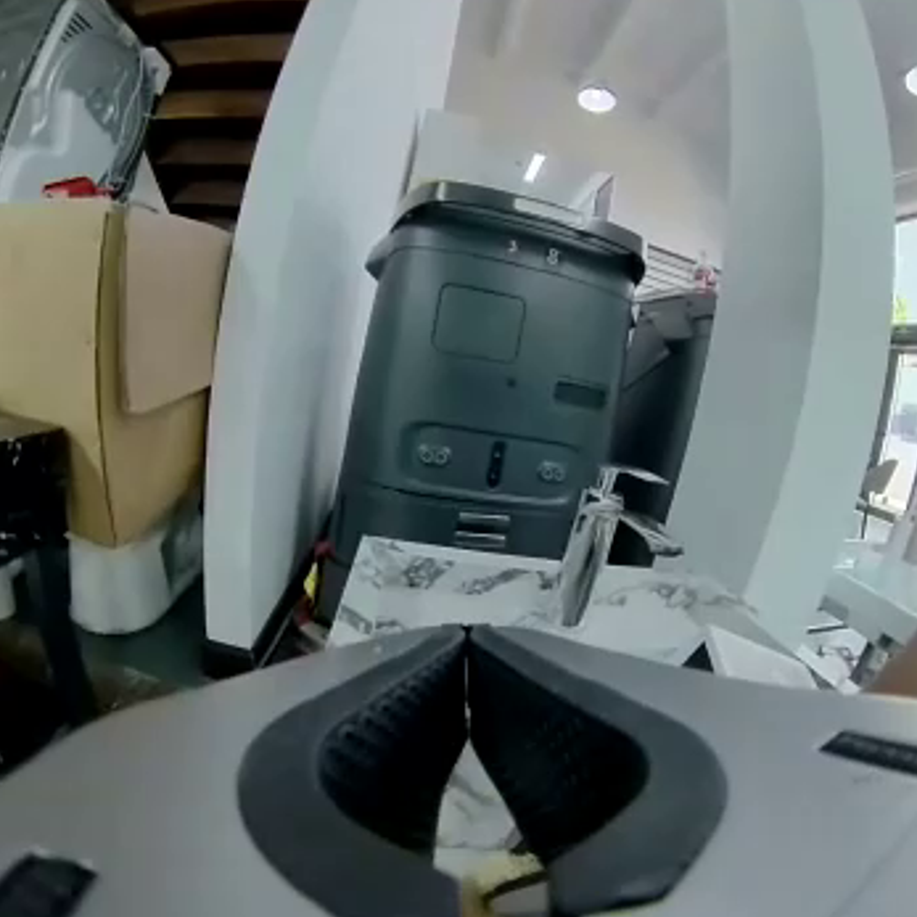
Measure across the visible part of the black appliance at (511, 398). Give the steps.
Real size ≈ 51.0 cm
Endpoints: (357, 377), (613, 413)
Apparent size = √((613 − 357)² + (413 − 377)²) = 259 px
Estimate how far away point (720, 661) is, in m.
0.130
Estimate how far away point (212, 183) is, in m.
1.899
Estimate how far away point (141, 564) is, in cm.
73.5
